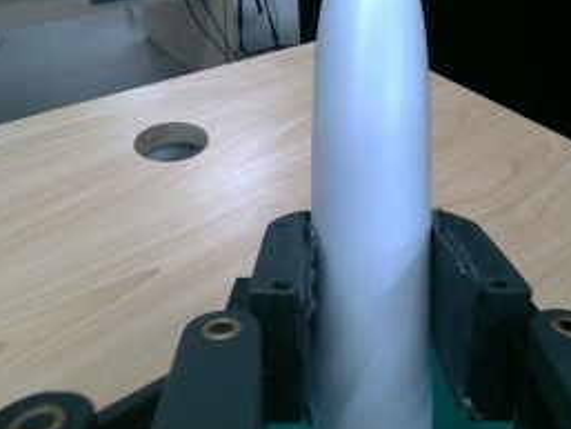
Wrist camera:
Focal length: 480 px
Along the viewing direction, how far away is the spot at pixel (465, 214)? Estimated at 28.9 cm.
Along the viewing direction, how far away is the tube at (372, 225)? Estimated at 8.7 cm.
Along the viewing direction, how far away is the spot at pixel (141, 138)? Estimated at 34.0 cm.
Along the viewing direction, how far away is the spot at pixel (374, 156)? Estimated at 8.6 cm.
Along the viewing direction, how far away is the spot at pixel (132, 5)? Estimated at 130.7 cm.
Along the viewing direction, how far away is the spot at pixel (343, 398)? Estimated at 8.9 cm.
